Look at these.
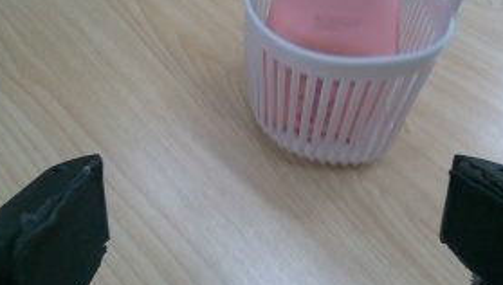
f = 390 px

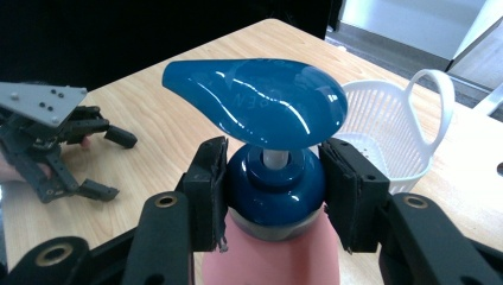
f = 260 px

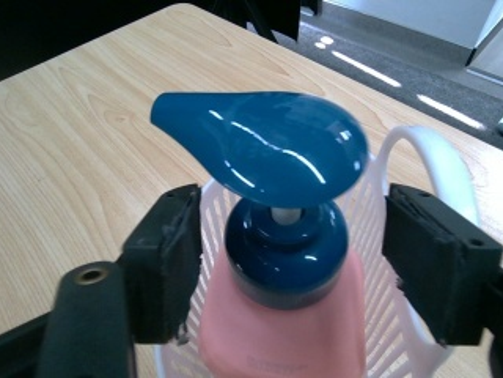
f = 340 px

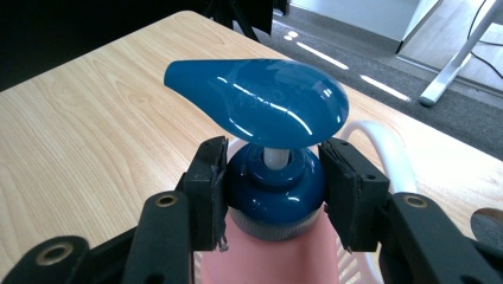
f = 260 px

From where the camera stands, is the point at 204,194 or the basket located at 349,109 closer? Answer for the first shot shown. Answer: basket located at 349,109
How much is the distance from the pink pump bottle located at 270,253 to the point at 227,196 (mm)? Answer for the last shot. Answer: 24
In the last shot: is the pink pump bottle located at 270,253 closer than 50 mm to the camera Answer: no
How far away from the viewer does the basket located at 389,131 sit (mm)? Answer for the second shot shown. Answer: 306
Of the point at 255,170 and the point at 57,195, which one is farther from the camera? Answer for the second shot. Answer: point at 57,195
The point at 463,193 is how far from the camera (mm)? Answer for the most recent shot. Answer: 245
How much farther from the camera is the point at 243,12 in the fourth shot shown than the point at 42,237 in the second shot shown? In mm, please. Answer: 1097
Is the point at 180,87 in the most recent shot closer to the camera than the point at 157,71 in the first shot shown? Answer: yes
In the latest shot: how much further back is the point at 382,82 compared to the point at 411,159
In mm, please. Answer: 977
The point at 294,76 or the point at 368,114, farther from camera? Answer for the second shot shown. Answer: point at 368,114
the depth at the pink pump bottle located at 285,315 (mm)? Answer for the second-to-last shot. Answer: 103
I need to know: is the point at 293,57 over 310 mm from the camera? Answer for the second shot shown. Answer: yes
